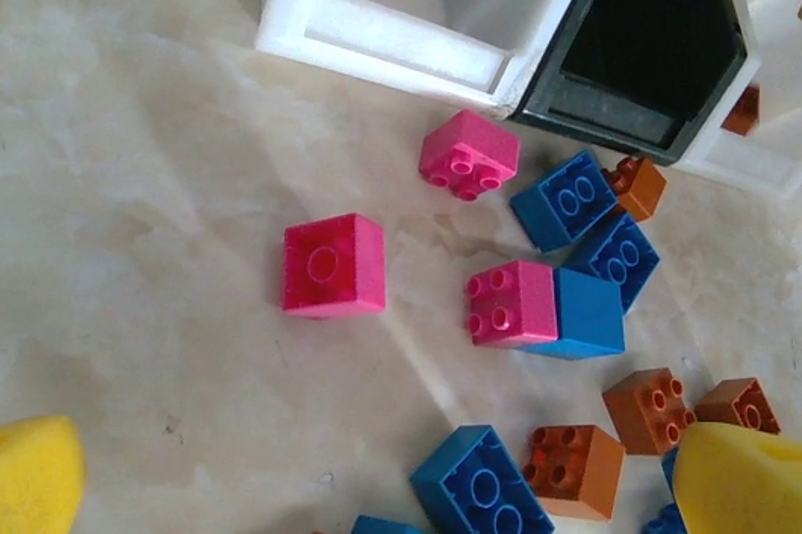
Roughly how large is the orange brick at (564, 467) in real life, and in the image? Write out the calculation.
Real size ≈ 3.5 cm
Endpoints: (528, 461), (619, 478)
Size in pixels = √((619 − 528)² + (478 − 461)²) = 93 px
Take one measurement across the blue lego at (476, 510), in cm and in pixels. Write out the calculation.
Real size ≈ 3.7 cm
Endpoints: (441, 533), (524, 481)
Size in pixels = √((524 − 441)² + (533 − 481)²) = 98 px
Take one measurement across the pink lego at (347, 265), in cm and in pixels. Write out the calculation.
Real size ≈ 3.6 cm
Endpoints: (285, 265), (385, 265)
Size in pixels = 385 − 285 = 100 px
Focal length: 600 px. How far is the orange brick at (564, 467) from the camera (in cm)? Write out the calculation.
Depth = focal length × real size / size in pixels = 600 × 3.5 / 93 = 22.6 cm
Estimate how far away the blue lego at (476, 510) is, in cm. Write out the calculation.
Depth = focal length × real size / size in pixels = 600 × 3.7 / 98 = 22.7 cm
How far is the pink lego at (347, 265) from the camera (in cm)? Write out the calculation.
Depth = focal length × real size / size in pixels = 600 × 3.6 / 100 = 21.6 cm
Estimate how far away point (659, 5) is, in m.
0.340
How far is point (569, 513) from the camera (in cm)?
24.0
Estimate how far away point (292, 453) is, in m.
0.206
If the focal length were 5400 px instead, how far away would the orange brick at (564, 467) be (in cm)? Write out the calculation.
Depth = focal length × real size / size in pixels = 5400 × 3.5 / 93 = 203.2 cm
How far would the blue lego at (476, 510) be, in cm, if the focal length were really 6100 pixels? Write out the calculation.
Depth = focal length × real size / size in pixels = 6100 × 3.7 / 98 = 230.3 cm
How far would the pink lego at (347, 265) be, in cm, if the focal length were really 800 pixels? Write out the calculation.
Depth = focal length × real size / size in pixels = 800 × 3.6 / 100 = 28.8 cm
